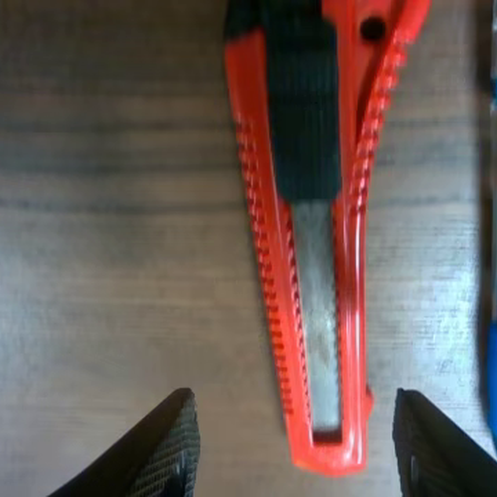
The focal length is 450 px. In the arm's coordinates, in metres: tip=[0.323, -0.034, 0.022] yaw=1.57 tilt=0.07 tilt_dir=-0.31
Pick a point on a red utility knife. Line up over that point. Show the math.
Red utility knife: at (312, 49)
Going straight down, the gripper lands at: (300, 332)
Offset right in the picture ≈ 0.003 m
Offset up in the picture ≈ 0.069 m
Picture right, in the arm's axes = (cos(yaw), sin(yaw)) = (cos(1.57), sin(1.57)) = (0.001, 1.000)
Picture up, in the arm's axes = (-sin(yaw), cos(yaw)) = (-1.000, 0.001)
Move = offset right × picture right + offset up × picture up = 0.003 × (0.001, 1.000) + 0.069 × (-1.000, 0.001) = (-0.069, 0.003) m
New position = tip + move = (0.323, -0.034) + (-0.069, 0.003) = (0.254, -0.031) m
Length of the move = √((-0.069)² + 0.003²) = 0.069 m
Lined up before the move (within 0.02 m)? 0.069 ≥ 0.02, so no
